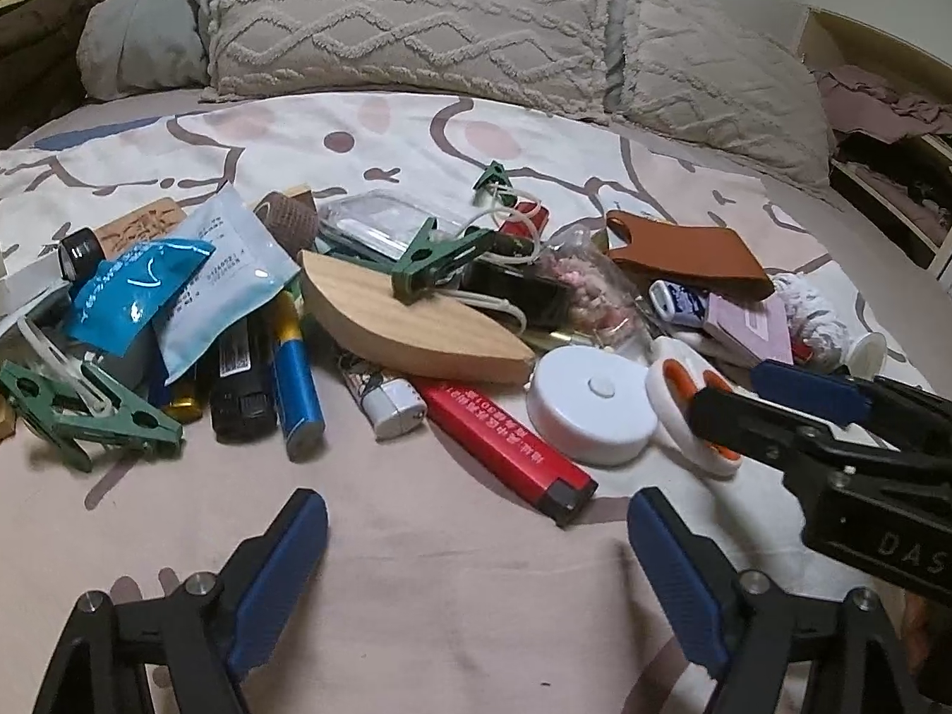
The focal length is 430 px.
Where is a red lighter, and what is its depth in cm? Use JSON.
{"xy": [496, 439], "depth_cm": 14.1}
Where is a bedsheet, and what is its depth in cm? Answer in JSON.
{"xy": [468, 652], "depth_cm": 10.0}
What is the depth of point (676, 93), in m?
0.604
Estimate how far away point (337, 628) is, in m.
0.099
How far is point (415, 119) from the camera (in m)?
0.315
